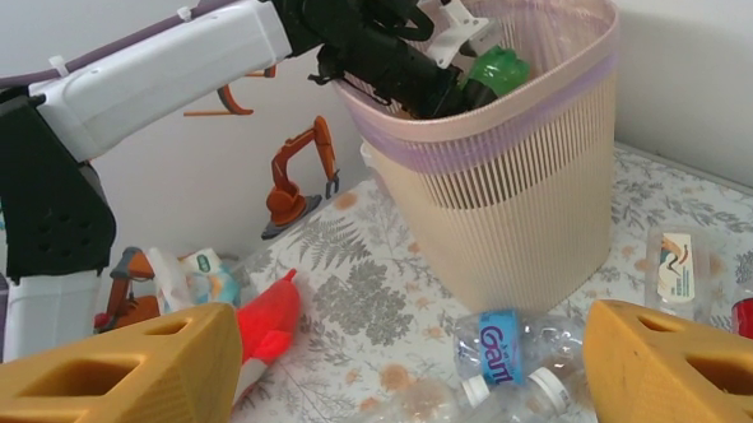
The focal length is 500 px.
Moving the bin located at (535, 209) toward the pink liner: up or down, as seen in the picture?
A: up
B: down
A
Do your fingertips sit left of the bin located at (535, 209)?
A: No
B: Yes
B
What sideways direction in this view does the pink liner need to be moved for it to be in line with the gripper?
A: left
B: right
A
